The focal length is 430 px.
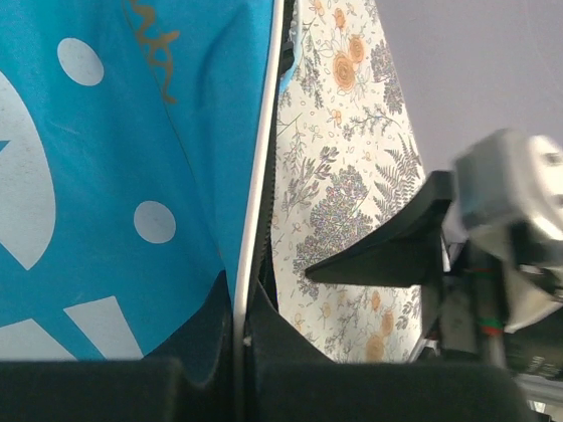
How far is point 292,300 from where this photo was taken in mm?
383

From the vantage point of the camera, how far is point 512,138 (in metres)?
0.17

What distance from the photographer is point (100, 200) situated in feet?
0.78

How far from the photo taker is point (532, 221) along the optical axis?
15.1 cm

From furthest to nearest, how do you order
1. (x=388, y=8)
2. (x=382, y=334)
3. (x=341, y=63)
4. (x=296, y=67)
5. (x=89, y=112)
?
1. (x=388, y=8)
2. (x=382, y=334)
3. (x=341, y=63)
4. (x=296, y=67)
5. (x=89, y=112)

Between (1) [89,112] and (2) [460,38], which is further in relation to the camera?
(2) [460,38]

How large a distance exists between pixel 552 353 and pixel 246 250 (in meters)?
0.18

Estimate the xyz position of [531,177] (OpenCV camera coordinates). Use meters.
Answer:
(0.086, -0.012, 0.156)

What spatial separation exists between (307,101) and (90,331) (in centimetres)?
28.0

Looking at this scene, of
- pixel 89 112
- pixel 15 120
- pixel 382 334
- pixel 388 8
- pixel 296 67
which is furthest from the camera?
pixel 388 8

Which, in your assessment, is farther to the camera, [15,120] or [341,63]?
[341,63]

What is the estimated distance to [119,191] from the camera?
0.24 m

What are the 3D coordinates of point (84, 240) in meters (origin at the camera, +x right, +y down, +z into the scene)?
(-0.110, 0.017, 0.232)

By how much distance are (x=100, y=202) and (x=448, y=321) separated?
19.9cm

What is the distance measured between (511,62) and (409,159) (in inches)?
6.37

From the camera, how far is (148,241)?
0.817ft

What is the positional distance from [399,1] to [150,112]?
17.18 inches

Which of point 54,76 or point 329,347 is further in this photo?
point 329,347

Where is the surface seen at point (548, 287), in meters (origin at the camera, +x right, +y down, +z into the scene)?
(0.108, 0.031, 0.182)

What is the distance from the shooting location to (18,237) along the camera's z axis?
211 mm

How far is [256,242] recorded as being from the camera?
114 mm

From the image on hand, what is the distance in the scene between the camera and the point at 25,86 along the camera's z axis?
220mm

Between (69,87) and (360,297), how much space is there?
13.76 inches
